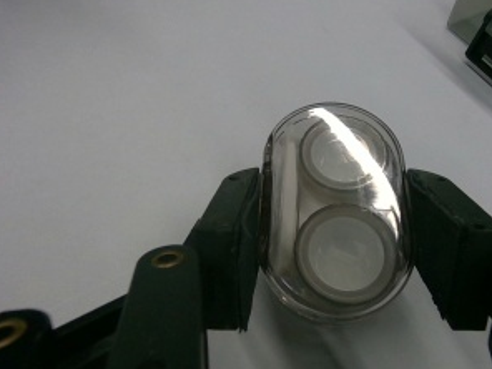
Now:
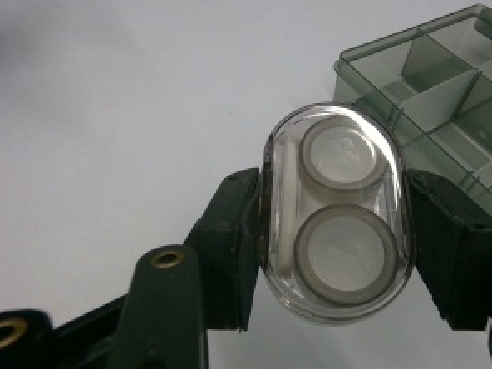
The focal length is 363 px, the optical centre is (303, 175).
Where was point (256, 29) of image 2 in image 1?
out of view
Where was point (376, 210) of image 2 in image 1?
moved
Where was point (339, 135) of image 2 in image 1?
moved
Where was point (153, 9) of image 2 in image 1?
out of view
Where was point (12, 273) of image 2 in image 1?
[82, 206]
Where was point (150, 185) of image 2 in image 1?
[236, 109]
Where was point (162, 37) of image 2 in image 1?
out of view
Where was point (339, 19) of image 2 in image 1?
out of view
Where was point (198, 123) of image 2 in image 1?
[285, 40]
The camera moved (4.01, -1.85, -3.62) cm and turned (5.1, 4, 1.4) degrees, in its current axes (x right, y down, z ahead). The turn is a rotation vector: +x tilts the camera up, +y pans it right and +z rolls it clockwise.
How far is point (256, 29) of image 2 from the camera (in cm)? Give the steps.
In image 1: out of view, so can't triangulate
Estimated depth ≈ 27.9 cm
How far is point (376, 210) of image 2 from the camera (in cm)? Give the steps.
In image 1: it moved, so can't triangulate
Estimated depth ≈ 8.2 cm
